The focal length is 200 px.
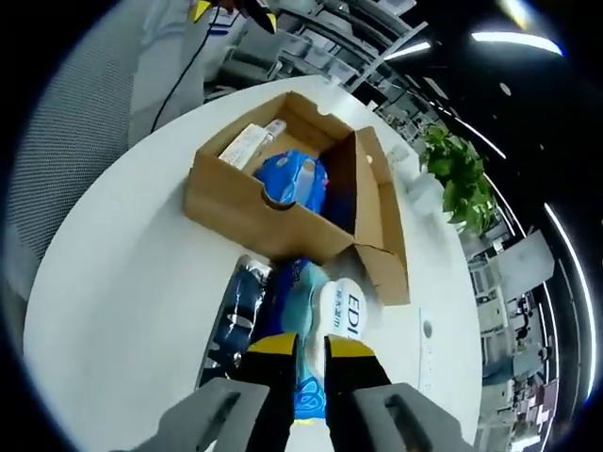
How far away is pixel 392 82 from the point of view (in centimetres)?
440.8

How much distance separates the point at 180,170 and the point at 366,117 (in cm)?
111.5

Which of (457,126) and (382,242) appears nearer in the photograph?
(382,242)

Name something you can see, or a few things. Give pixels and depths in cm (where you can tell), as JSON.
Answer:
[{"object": "white table", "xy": [122, 273]}, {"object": "open brown cardboard box", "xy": [283, 212], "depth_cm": 15.6}, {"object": "blue-and-white wet-wipe pack", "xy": [321, 324], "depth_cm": 13.7}]

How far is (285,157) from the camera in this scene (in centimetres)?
22.4

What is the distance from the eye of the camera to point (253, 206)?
0.512 feet

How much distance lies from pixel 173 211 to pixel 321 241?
0.161 metres

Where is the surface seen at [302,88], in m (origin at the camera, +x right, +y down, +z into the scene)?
(-0.036, -0.635, 0.641)

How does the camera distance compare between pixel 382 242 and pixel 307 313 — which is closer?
pixel 307 313

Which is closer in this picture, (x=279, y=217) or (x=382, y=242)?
(x=279, y=217)

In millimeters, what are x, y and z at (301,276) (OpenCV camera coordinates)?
(-9, 29, 166)

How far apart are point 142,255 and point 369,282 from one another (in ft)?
0.984

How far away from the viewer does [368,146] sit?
37.3 centimetres

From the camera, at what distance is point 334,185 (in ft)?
0.893

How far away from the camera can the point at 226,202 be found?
15.7cm

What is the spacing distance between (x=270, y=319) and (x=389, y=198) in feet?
1.165

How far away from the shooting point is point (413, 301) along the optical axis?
34.6 cm

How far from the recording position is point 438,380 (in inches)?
11.18
